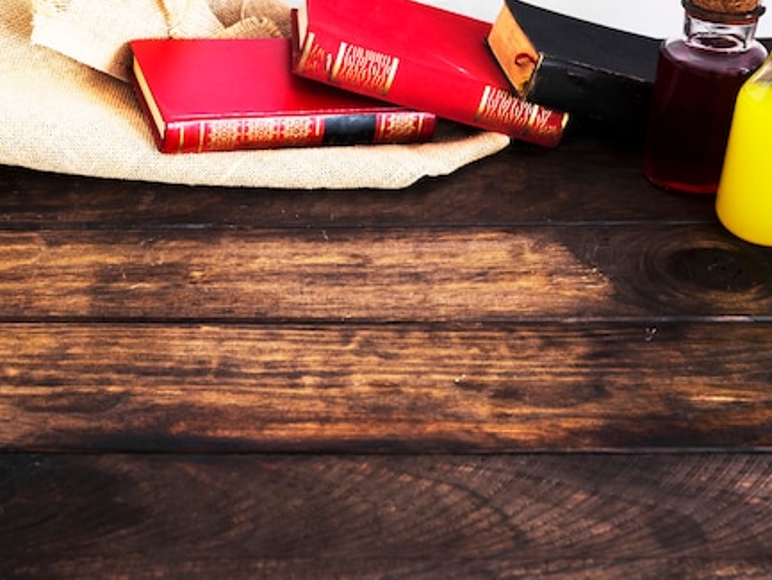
Q1. Measure the book spine at (x=300, y=132) to the small glass potion bottle at (x=701, y=84), straight line.
A: 0.15 metres
B: 0.25 metres
A1. B

Q2. The book spine at (x=300, y=132): how long?
A: 0.18 metres
B: 0.05 metres
C: 0.09 metres
A2. A

Q3. Please tell me how long the red book at (x=255, y=100) is.
A: 0.19 metres
B: 0.13 metres
C: 0.30 metres
A3. A

